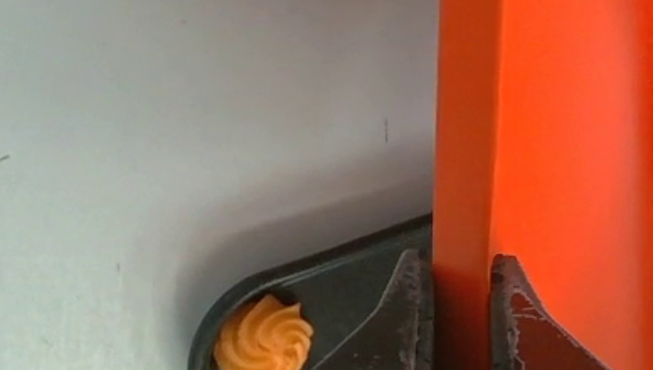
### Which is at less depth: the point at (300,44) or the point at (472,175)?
the point at (472,175)

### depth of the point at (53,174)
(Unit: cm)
28.3 centimeters

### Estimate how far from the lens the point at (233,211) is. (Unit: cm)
31.4 centimeters

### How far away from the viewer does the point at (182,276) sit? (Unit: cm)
30.9 centimeters

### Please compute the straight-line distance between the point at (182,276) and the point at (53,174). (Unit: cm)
6.3 centimeters

